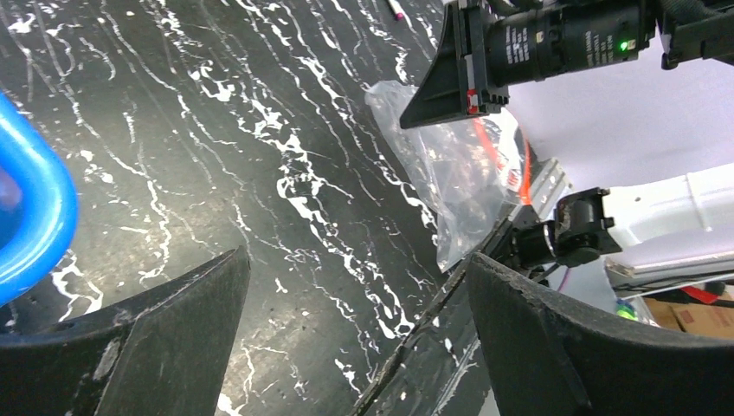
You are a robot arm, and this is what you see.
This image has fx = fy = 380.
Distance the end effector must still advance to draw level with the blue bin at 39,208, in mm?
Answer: 17 millimetres.
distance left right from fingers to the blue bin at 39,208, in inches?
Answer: Left by 5.2 inches.
